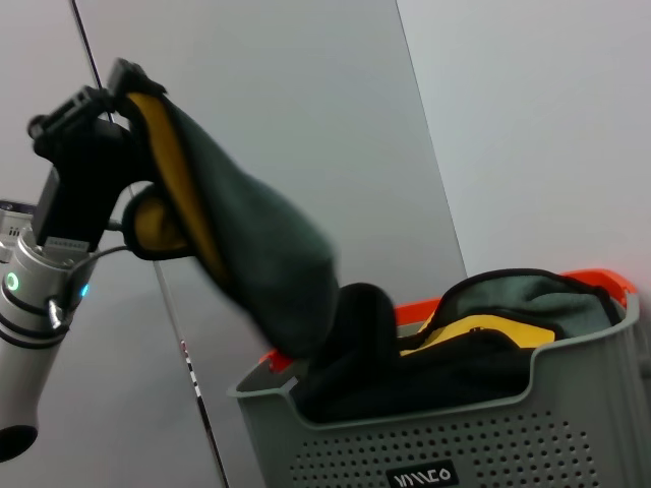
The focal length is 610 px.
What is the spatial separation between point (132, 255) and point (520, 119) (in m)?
0.468

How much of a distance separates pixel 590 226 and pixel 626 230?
0.042 m

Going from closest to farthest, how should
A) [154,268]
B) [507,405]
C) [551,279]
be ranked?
[507,405] → [551,279] → [154,268]

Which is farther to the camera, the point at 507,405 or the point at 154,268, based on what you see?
the point at 154,268

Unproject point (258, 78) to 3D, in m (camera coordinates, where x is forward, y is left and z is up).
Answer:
(0.761, 0.090, 0.206)

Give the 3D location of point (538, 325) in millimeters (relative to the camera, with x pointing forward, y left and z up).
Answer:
(632, -210, -82)

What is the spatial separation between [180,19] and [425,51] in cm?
30.2

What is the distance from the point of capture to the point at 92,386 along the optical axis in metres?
0.723

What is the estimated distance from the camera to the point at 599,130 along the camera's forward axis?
59.0cm

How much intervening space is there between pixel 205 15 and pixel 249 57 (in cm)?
6.9

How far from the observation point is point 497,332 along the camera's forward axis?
1.738ft

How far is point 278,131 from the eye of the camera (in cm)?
76.8

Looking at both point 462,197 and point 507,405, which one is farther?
point 462,197

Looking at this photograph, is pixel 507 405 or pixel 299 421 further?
pixel 299 421

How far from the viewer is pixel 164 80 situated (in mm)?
734

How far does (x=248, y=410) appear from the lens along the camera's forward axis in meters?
0.545

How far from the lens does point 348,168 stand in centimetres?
79.2

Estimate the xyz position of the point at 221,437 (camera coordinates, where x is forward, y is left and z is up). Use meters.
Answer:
(0.756, 0.135, -0.234)

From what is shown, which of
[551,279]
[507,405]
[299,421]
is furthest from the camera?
[551,279]

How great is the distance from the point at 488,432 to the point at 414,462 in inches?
2.56

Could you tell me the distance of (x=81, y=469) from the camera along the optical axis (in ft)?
2.362

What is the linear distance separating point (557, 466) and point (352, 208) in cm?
41.9

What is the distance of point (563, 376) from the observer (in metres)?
0.448
